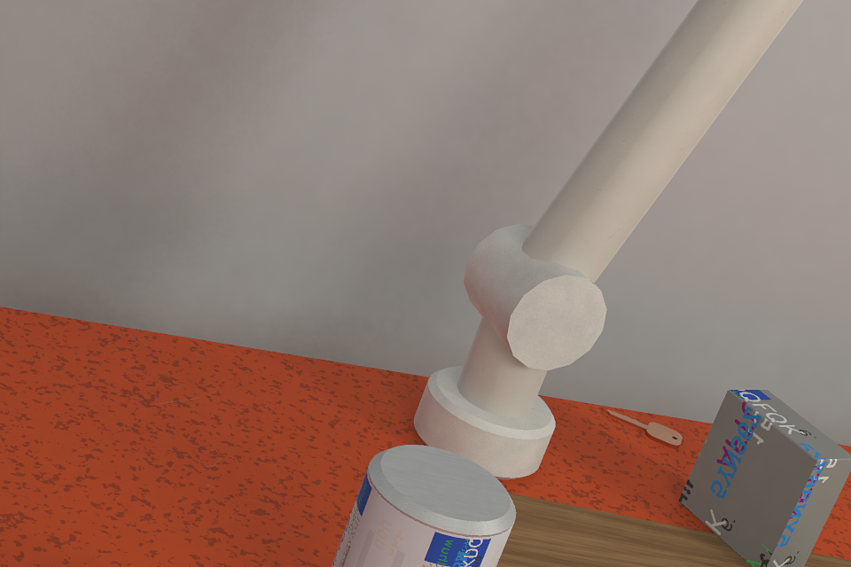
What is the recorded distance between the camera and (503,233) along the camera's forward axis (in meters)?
1.006

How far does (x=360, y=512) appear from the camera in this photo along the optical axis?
0.708 meters

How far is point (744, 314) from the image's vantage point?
4.437 ft

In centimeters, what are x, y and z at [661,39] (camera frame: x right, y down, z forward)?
(17.0, -17.6, 121.8)

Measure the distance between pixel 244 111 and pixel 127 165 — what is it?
87mm

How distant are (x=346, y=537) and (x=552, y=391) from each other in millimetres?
629

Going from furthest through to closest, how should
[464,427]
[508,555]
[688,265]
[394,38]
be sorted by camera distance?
[688,265]
[394,38]
[464,427]
[508,555]

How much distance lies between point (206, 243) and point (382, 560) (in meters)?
0.528

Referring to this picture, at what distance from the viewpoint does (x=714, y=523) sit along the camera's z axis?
3.395 ft

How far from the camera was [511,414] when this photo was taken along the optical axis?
1006mm

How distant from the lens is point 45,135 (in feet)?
3.669

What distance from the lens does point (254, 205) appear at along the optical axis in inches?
46.65

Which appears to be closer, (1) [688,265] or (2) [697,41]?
(2) [697,41]

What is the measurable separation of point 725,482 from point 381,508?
1.279ft

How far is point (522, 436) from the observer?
996 millimetres

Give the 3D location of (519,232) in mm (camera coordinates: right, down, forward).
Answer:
(56, -30, 1005)

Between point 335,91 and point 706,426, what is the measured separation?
1.144 ft

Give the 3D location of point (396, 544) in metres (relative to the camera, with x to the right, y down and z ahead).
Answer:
(-0.012, 0.107, 0.693)

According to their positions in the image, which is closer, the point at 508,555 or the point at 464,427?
the point at 508,555

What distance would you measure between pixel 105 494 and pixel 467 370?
0.823 ft

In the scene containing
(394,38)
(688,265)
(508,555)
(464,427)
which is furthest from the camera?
(688,265)

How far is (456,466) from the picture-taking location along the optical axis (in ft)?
2.399
